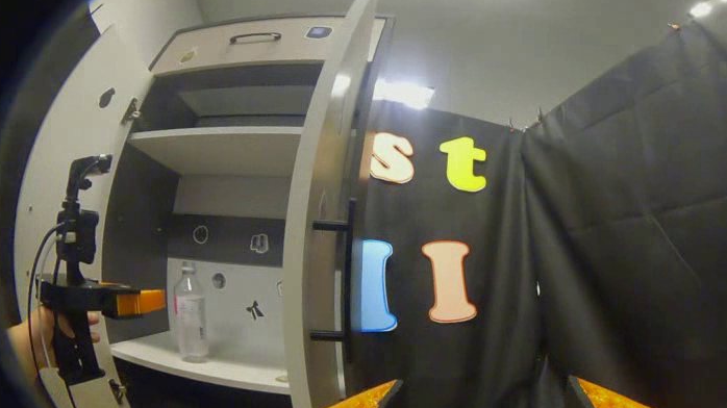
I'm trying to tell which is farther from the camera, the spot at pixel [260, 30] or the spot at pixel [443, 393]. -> That would be the spot at pixel [443, 393].
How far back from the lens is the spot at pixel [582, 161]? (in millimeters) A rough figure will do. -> Around 846 millimetres.
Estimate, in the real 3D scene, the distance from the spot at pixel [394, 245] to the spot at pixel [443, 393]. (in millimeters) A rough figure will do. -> About 558 millimetres apart.
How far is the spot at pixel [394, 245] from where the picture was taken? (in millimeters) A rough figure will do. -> Close to 1019 millimetres.
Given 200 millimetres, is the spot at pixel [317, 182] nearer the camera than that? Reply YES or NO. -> NO
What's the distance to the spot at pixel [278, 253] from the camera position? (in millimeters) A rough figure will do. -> It's 804 millimetres away.
